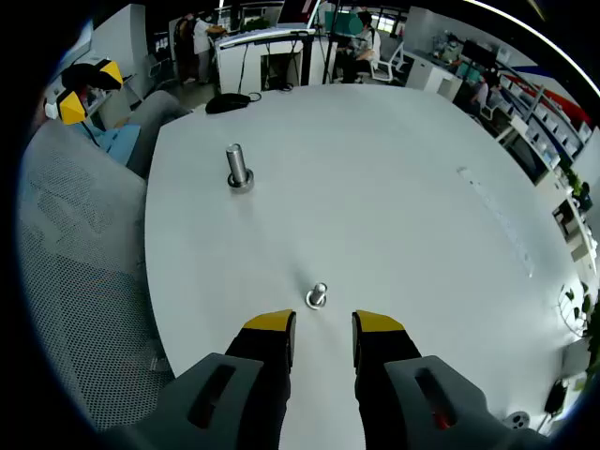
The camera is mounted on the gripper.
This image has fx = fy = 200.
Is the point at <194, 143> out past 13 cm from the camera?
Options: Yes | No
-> Yes
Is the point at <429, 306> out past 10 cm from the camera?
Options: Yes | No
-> Yes
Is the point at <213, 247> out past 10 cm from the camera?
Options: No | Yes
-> Yes
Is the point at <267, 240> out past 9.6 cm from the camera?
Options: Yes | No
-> Yes
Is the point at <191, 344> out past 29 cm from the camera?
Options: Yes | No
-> No
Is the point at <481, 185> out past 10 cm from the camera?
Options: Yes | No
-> Yes
